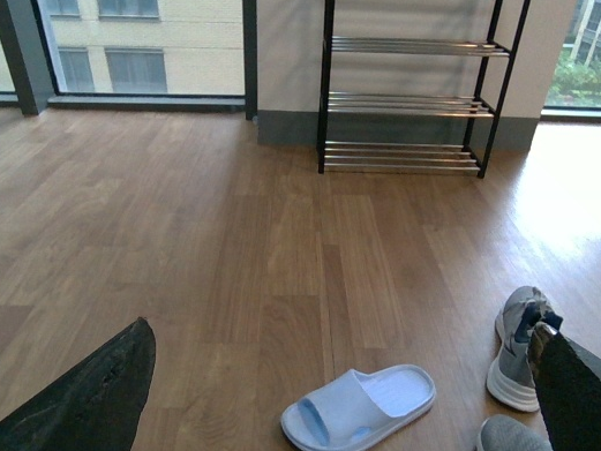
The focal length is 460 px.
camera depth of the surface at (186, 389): 691 millimeters
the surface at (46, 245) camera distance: 1013 millimeters
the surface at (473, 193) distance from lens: 1273 millimeters
